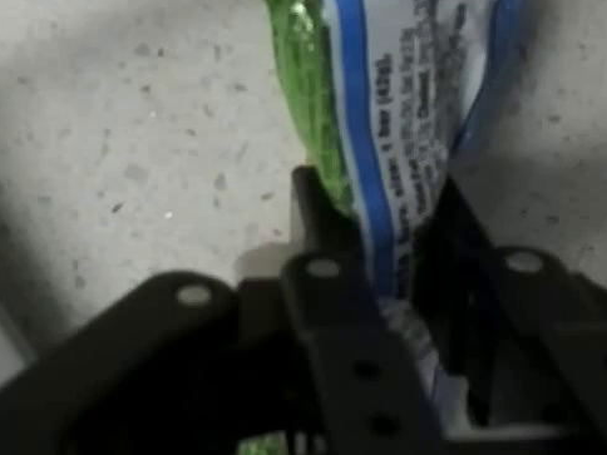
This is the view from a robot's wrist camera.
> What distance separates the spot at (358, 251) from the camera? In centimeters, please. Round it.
14 cm
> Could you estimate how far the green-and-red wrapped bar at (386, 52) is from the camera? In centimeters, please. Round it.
14 cm
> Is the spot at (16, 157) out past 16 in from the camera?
no
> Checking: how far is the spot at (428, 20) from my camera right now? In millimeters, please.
138 mm
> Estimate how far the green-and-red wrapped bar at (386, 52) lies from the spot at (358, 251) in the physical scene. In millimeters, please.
31 mm
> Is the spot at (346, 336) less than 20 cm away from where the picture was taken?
yes
